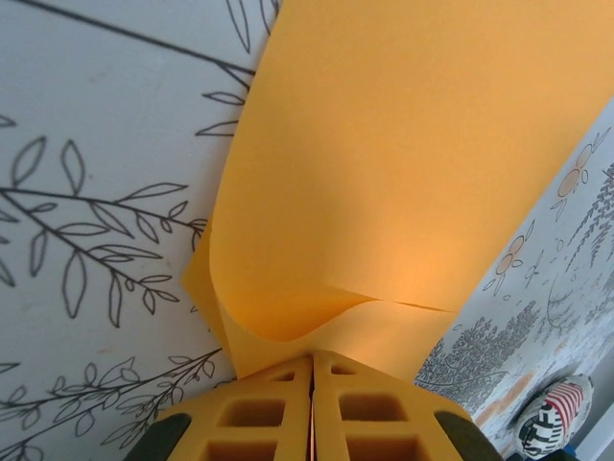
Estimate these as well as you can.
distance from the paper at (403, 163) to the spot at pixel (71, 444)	3.1 inches
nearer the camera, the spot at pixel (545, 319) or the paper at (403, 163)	the paper at (403, 163)
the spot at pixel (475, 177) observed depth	3.7 inches
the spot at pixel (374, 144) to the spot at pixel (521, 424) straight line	13.6 inches
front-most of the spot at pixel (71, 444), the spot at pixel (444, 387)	the spot at pixel (71, 444)
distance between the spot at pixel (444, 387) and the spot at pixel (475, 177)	4.4 inches
